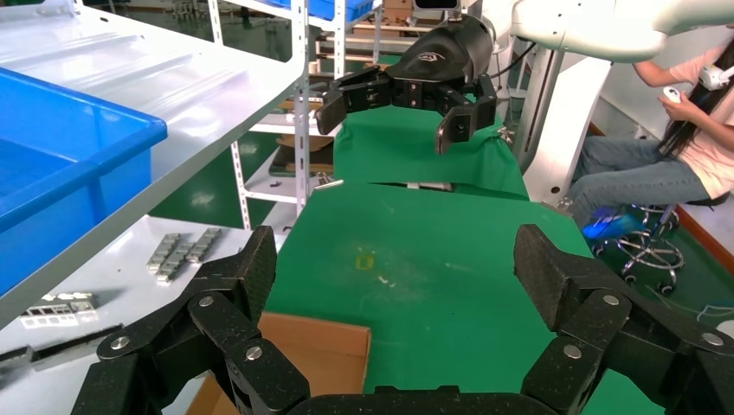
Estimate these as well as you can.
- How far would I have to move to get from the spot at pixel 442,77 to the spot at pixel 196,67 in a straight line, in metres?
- 0.492 metres
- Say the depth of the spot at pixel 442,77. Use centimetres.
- 34.0 centimetres
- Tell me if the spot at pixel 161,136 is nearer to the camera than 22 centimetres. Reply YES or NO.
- NO
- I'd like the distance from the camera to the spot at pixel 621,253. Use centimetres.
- 224.4 centimetres
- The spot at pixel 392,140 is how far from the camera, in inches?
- 54.7 inches
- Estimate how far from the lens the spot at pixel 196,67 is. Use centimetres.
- 64.5 centimetres
